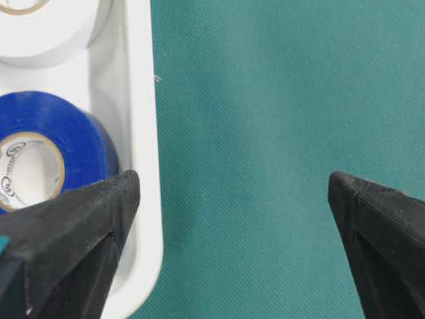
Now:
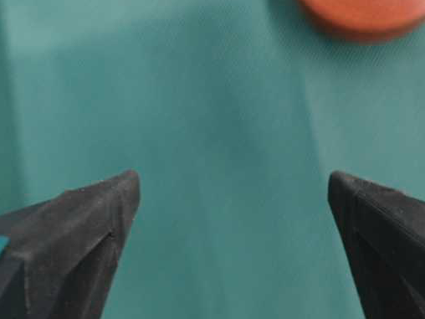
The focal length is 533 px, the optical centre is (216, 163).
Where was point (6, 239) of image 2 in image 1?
on the gripper
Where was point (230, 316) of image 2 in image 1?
[369, 146]
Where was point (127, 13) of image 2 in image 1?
out of view
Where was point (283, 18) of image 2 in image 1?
out of view
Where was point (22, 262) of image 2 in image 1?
on the gripper
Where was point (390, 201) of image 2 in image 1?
on the gripper
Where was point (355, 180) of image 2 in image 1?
on the gripper
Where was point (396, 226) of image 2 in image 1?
on the gripper
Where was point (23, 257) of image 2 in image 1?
on the gripper
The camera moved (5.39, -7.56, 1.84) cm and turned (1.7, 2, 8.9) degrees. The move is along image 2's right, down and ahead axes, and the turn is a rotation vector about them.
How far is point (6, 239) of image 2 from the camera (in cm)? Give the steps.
Same point in image 1: it moves with the camera, so can't triangulate
Depth ≈ 10.3 cm
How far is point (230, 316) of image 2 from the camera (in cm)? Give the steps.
Same point in image 1: (369, 146)
Lens distortion: small
With the camera's turn undone = (369, 146) rotated by (-1.7, -2, -8.9) degrees = (346, 140)
Disparity in y = 140 − 316 = -176 px
Pixels from centre = 140 − 163 = -23 px
Depth = (focal length × move down − pixels from centre × move ahead) ÷ disparity = (533 × (-7.56) − (-23) × 1.84) ÷ (-176) = (-4029.48 − (-42.32)) ÷ (-176) = -3987.16 ÷ (-176) = 22.7 cm
